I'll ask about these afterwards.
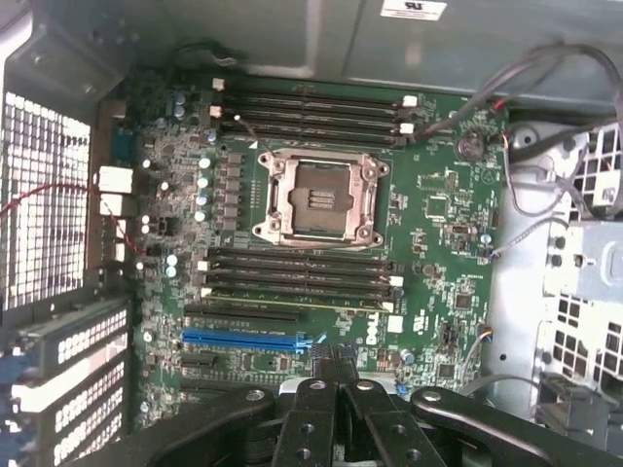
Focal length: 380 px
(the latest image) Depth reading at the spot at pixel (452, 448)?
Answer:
9.5 cm.
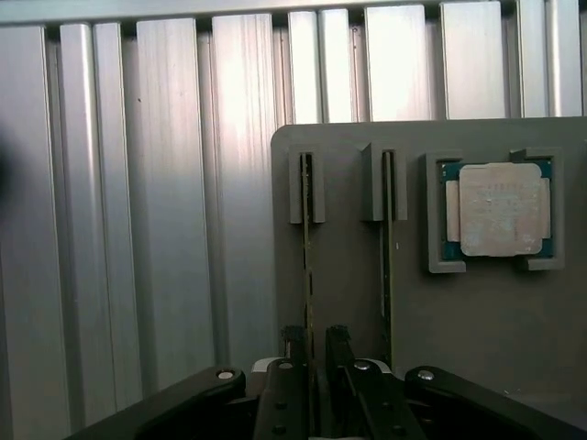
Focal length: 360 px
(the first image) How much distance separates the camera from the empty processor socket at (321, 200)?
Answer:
30.3 cm.
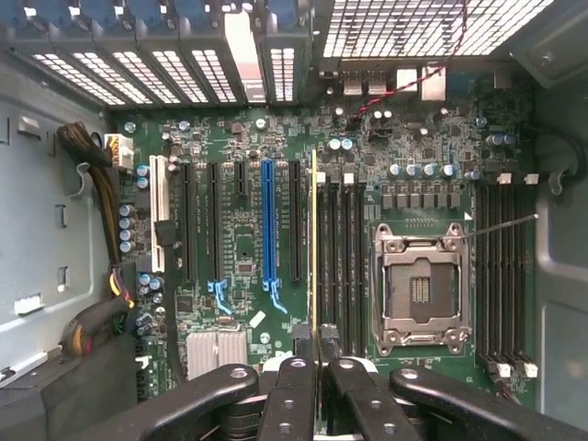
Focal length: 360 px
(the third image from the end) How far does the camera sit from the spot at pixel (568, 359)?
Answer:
30.6 cm.
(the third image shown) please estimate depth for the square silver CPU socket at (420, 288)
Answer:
27.8 cm.
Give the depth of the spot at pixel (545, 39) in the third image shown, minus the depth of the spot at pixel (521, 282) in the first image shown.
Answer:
-12.4 cm.
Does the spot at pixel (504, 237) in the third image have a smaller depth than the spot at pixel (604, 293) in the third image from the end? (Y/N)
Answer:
N.
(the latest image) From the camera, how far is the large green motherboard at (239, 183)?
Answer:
27.0 cm.
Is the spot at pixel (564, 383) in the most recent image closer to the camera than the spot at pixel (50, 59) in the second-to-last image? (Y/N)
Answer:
N.
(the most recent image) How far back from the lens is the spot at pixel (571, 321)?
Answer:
24.9 cm.
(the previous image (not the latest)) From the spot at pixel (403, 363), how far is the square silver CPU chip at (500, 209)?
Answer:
8.8 cm.
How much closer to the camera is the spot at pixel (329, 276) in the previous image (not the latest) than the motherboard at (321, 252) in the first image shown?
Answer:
12.7 cm.
